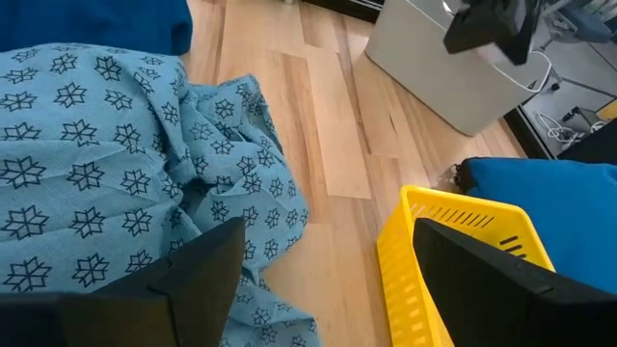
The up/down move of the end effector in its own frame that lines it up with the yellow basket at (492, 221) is 6 cm down.
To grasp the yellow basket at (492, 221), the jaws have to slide right.
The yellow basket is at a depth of 24 cm.
